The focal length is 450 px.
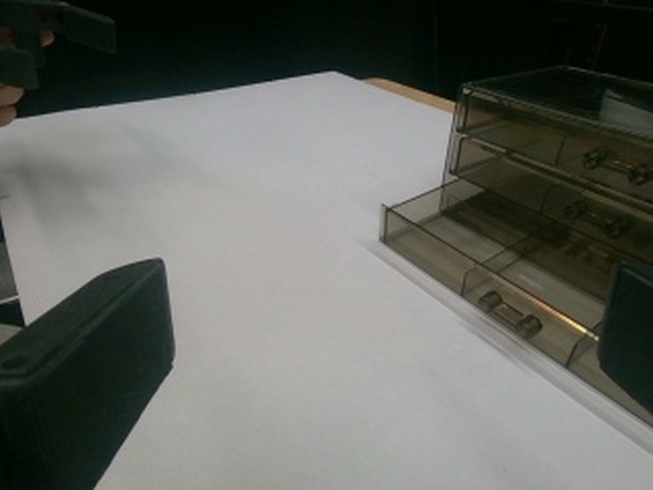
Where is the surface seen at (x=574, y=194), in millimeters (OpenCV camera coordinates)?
(150, -30, 263)

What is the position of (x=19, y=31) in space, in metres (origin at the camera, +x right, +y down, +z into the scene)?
(-0.233, -0.162, 0.339)

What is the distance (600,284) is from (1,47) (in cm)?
39.6

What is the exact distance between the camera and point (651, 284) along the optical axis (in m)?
0.075

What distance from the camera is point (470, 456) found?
18.9 cm

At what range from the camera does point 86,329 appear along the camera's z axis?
6.5 centimetres

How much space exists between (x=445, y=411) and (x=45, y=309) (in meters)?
0.232

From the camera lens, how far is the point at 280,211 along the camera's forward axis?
0.364 meters

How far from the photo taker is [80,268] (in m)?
0.297

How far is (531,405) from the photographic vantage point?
0.210 m

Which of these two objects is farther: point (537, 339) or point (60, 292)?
point (60, 292)

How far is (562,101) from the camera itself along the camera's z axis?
0.350m

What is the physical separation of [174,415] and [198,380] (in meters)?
0.021

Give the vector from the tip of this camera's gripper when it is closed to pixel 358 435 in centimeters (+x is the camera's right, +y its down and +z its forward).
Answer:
(0.3, 7.9, 8.5)

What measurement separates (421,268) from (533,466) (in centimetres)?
14.0

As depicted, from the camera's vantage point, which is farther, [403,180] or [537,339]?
[403,180]

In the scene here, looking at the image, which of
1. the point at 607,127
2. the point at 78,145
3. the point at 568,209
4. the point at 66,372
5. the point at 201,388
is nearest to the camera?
the point at 66,372

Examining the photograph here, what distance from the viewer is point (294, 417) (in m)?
0.205

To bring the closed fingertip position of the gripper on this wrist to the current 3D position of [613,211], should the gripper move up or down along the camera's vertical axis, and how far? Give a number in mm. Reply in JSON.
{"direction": "up", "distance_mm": 26}

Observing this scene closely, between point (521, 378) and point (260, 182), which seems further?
point (260, 182)

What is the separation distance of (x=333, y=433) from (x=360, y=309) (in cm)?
8.4

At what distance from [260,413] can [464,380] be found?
0.102m

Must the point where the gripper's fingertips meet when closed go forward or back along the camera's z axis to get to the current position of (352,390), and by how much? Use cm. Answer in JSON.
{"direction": "forward", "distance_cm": 10.5}

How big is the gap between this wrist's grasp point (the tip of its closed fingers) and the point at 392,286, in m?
0.175

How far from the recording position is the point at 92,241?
32.3cm

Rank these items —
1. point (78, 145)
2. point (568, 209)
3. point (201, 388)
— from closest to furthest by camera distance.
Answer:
point (201, 388) < point (568, 209) < point (78, 145)

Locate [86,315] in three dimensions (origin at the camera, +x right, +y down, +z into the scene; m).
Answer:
(-0.036, 0.011, 0.068)
